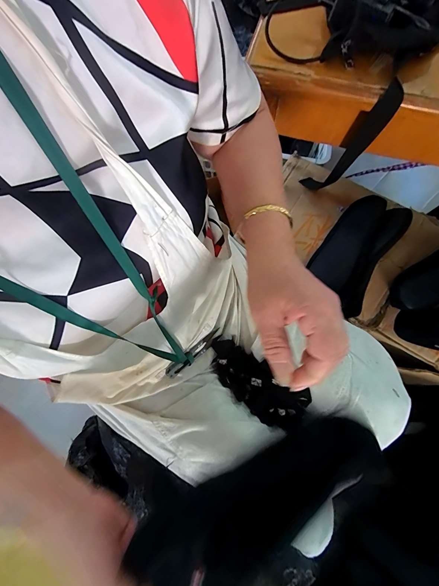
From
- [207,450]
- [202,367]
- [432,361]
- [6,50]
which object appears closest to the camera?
[6,50]

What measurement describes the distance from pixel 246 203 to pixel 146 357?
0.23 m

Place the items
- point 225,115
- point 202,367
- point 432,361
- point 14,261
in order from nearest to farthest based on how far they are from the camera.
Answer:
point 14,261, point 225,115, point 202,367, point 432,361

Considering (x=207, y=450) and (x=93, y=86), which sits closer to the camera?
(x=93, y=86)

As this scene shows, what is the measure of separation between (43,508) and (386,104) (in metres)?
0.64

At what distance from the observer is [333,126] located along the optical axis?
0.46 metres

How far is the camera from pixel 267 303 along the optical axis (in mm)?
233

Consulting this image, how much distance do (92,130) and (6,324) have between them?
0.15m

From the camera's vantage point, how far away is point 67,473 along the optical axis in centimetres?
28.5

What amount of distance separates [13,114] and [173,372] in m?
0.33

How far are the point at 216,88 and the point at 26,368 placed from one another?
0.29 meters

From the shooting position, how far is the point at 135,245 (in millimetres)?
229

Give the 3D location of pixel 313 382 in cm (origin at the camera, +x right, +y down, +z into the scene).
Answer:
(7.6, 7.2, 22.5)

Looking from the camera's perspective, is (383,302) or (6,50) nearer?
(6,50)

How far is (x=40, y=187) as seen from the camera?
17.0 centimetres

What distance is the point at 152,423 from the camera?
39.2cm

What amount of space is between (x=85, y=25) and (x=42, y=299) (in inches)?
6.64

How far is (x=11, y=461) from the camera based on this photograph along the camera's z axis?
27.6 cm

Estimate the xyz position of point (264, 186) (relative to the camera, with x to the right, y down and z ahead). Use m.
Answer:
(0.046, -0.109, 0.284)

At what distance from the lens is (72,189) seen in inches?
6.99

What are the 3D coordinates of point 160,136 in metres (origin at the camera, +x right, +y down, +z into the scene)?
(-0.042, -0.111, 0.197)

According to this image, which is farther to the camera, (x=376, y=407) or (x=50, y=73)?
(x=376, y=407)

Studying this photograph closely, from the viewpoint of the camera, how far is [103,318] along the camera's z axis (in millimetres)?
260
